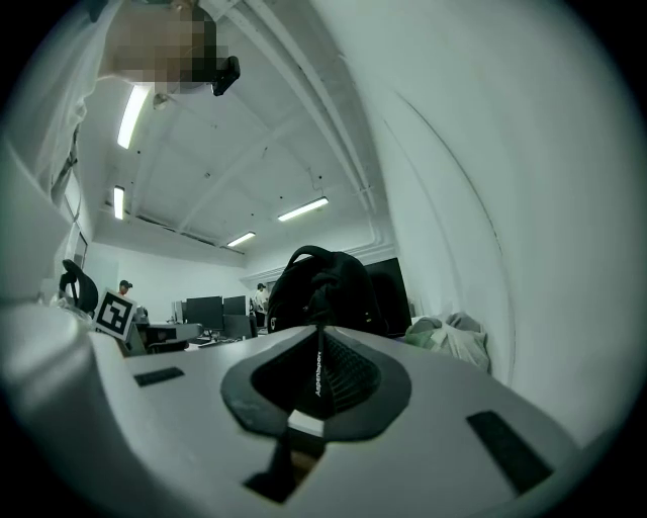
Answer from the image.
Prompt: As seen in the photo, which lies farther from the camera: pixel <198, 212> or pixel <224, 336>? Tell me briefly.
Response: Pixel <198, 212> is deeper.

Prompt: distance camera pixel <326, 185>
Tell me briefly.
Response: I'd estimate 301 cm.

Prompt: Looking at this photo, is pixel <417, 203> or pixel <340, 192> farther from where the picture was taken? Tell me briefly.
Response: Looks like pixel <340, 192>.

